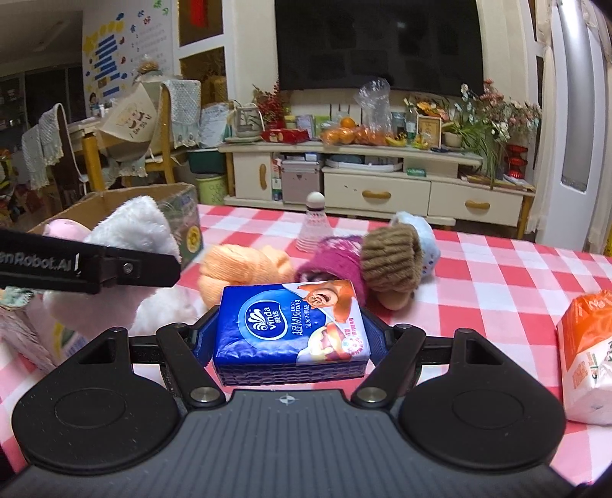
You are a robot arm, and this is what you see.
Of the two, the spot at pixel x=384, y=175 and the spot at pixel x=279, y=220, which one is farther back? The spot at pixel x=384, y=175
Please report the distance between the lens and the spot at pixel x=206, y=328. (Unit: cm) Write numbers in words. Eleven centimetres
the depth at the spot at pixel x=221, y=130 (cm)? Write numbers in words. One hundred seventy-two centimetres
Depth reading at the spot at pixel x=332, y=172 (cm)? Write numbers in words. One hundred thirty-nine centimetres
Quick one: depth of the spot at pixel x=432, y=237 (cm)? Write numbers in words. Thirty-one centimetres
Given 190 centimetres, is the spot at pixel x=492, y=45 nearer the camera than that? Yes
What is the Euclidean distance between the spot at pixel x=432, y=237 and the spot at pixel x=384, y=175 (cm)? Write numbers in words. One hundred nine centimetres
